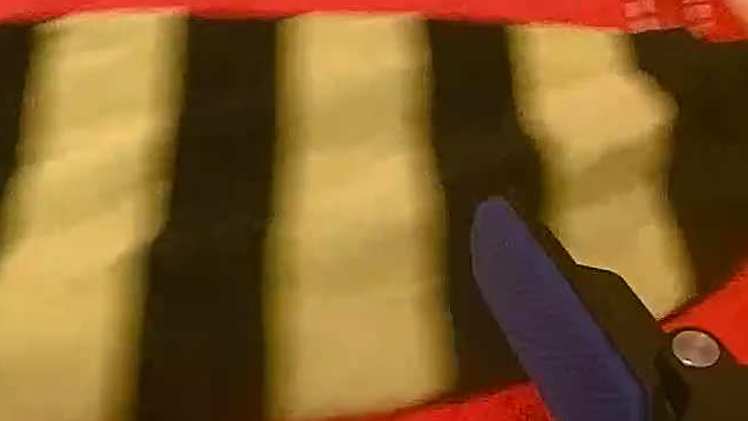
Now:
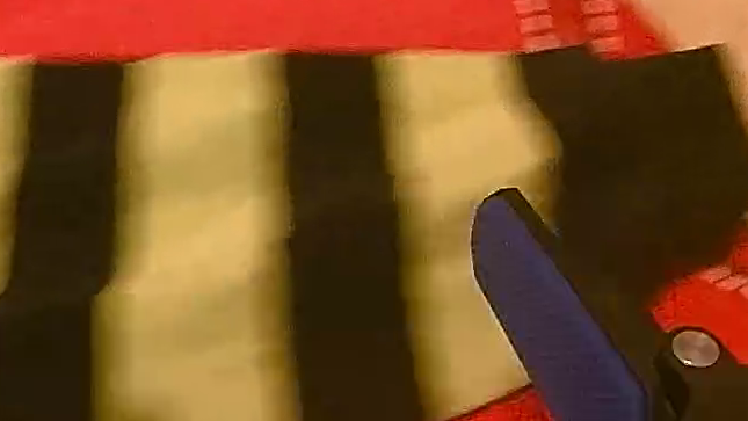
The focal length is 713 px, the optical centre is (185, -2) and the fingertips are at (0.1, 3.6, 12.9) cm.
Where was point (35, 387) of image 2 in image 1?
[203, 325]
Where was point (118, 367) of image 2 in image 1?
[285, 305]
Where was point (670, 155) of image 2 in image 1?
out of view
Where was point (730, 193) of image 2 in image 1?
out of view
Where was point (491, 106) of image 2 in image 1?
[605, 76]
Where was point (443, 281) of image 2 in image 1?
[572, 231]
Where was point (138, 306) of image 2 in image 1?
[302, 249]
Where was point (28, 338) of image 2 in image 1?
[195, 277]
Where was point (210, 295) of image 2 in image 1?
[369, 238]
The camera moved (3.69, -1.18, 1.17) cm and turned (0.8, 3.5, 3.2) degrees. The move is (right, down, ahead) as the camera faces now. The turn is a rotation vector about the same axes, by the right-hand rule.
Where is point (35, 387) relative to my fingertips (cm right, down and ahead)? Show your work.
Same point in image 1: (203, 325)
Lens distortion: too large to triangulate
Estimated depth: about 16.0 cm
Right of the camera: about -3.8 cm
Down from the camera: about 10.0 cm
Offset = (right, down, depth) - fingertips = (-3.8, 10.0, 16.0) - (0.1, 3.6, 12.9) = (-3.9, 6.4, 3.1) cm
Between the fingers? no
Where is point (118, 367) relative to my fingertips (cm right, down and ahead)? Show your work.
Same point in image 1: (285, 305)
Lens distortion: too large to triangulate
Estimated depth: about 16.4 cm
Right of the camera: about -1.7 cm
Down from the camera: about 9.4 cm
Offset = (right, down, depth) - fingertips = (-1.7, 9.4, 16.4) - (0.1, 3.6, 12.9) = (-1.8, 5.8, 3.5) cm
Between the fingers? no
